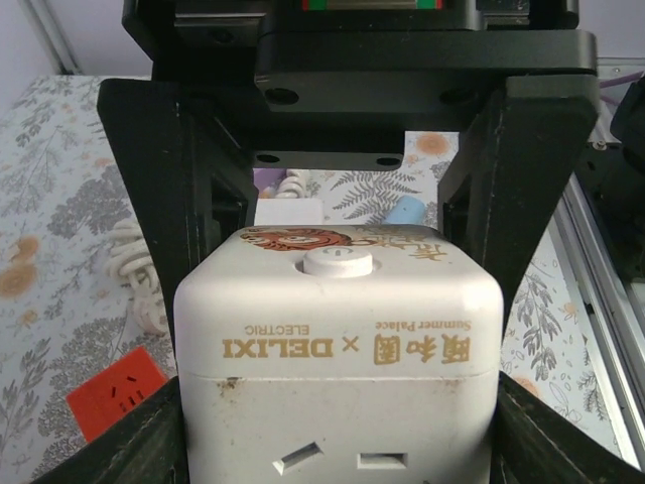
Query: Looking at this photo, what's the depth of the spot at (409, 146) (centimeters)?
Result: It's about 54.6 centimeters away.
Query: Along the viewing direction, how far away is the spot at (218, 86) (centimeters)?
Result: 10.6 centimeters.
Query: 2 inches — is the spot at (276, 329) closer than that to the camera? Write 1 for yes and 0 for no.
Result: 0
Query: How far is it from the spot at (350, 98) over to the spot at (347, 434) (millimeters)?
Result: Best guess: 69 millimeters.
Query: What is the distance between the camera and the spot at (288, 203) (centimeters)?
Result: Roughly 44.9 centimeters from the viewpoint.
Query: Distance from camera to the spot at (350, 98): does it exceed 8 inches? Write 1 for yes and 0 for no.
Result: 0
